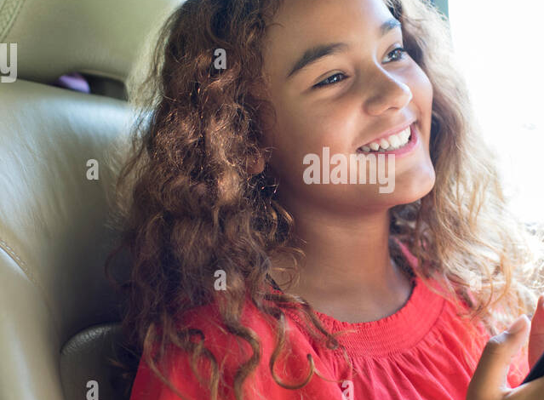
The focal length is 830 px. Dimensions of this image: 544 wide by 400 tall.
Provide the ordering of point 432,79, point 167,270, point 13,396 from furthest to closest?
point 432,79
point 167,270
point 13,396

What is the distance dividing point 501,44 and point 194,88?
0.85m

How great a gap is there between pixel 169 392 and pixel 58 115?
0.44m

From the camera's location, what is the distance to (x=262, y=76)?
3.63 ft

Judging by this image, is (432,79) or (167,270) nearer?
(167,270)

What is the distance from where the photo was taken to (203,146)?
110 centimetres

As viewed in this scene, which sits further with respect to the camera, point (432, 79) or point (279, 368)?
point (432, 79)

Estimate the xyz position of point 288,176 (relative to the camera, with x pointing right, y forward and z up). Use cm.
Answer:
(2, 111, 3)

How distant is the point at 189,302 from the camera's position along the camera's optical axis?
102 centimetres

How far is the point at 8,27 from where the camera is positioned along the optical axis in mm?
1153

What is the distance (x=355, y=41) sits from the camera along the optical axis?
1.09 m

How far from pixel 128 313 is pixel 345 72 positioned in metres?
0.41

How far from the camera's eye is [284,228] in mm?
1147

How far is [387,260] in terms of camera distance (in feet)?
3.93

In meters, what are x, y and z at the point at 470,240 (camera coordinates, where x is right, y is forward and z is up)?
(0.32, 1.31, -0.06)

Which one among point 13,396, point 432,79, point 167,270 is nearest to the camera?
point 13,396

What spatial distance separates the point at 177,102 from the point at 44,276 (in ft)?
0.96

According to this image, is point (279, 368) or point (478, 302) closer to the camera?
point (279, 368)

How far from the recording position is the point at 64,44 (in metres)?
1.21

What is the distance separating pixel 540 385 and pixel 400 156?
38cm

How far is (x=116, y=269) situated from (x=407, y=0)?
63cm

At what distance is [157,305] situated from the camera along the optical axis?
992 mm

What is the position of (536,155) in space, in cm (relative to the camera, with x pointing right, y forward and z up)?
(55, 167, 9)
